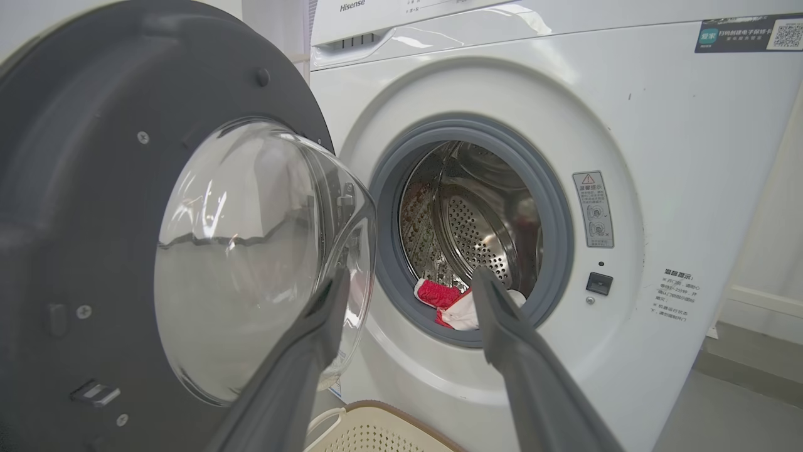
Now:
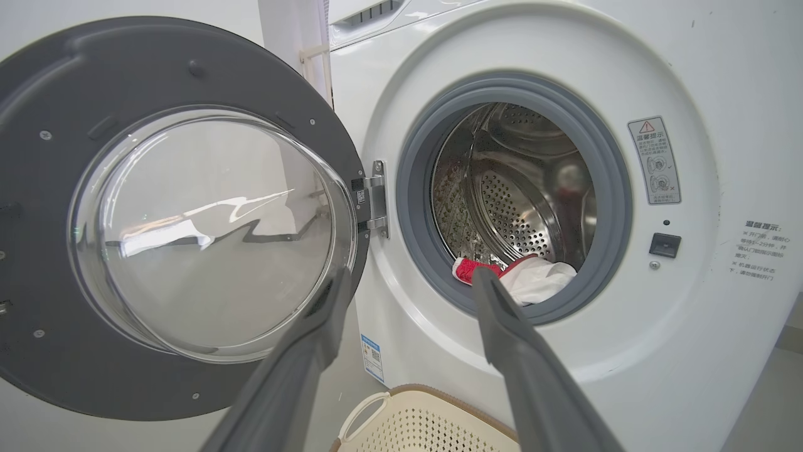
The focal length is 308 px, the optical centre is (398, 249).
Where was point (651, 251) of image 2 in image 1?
[587, 288]
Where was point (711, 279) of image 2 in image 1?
[635, 316]
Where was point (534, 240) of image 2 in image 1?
[494, 263]
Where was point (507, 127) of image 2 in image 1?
[474, 157]
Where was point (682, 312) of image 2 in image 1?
[611, 344]
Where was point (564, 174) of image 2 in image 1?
[524, 206]
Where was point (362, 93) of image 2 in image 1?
[339, 116]
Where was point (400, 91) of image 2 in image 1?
[375, 119]
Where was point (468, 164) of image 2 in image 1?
[437, 188]
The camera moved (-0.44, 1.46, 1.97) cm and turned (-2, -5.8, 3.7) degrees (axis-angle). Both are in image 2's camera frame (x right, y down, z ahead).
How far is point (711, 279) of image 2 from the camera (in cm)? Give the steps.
Match in image 1: (635, 316)
Lens distortion: too large to triangulate
Depth by eye ≈ 26.1 cm
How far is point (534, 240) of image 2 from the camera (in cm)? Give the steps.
Match in image 1: (494, 263)
Lens distortion: small
With the camera's turn undone = (494, 263) rotated by (2, 5.8, -3.7) degrees = (530, 245)
Disparity in y = 245 - 240 = 5 px, too small to triangulate
Depth by eye ≈ 76.7 cm
